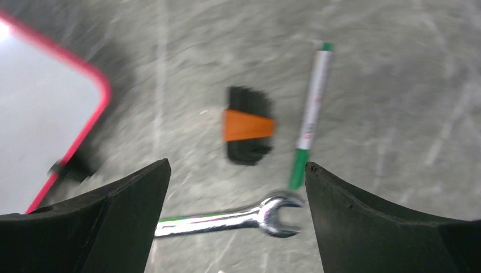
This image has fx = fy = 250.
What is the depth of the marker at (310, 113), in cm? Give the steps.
True size ≈ 14.4 cm
Edges: (294, 189), (326, 42)
Apparent size = √((326 - 294)² + (189 - 42)²) = 150 px
Distance = focal length · true size / apparent size = 250 · 14.4 / 150 = 24.0 cm
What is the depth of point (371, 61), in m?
0.230
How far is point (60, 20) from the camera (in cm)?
25.9
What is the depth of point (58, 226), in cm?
6.3
